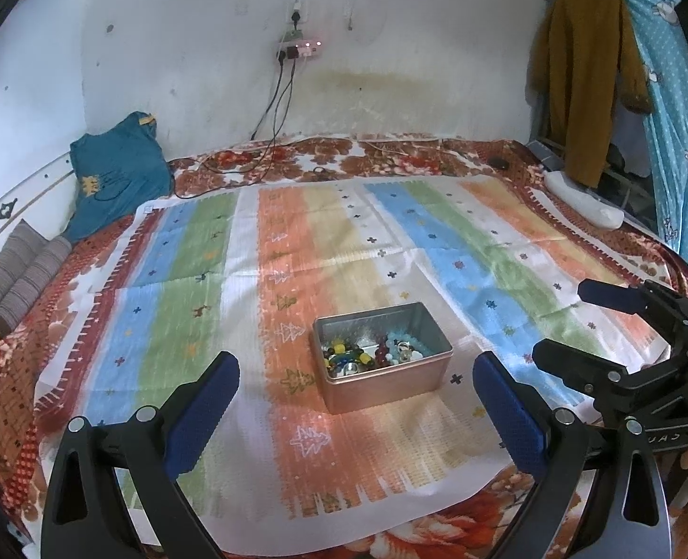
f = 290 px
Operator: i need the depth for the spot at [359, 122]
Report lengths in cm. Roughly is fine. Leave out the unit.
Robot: 106
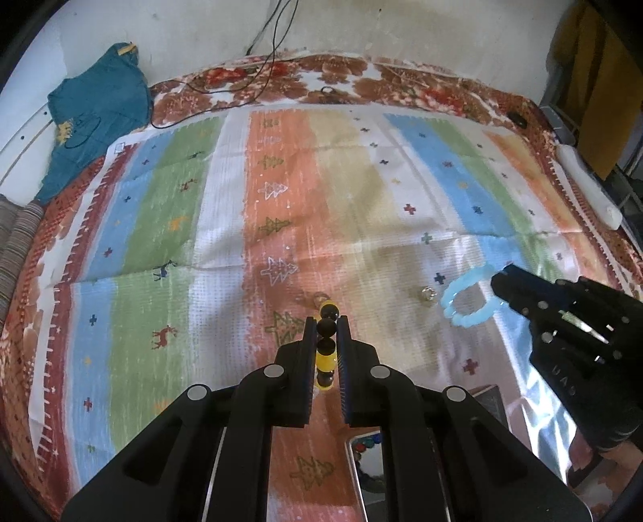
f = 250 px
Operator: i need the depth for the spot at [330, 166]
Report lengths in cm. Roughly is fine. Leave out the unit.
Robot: 38
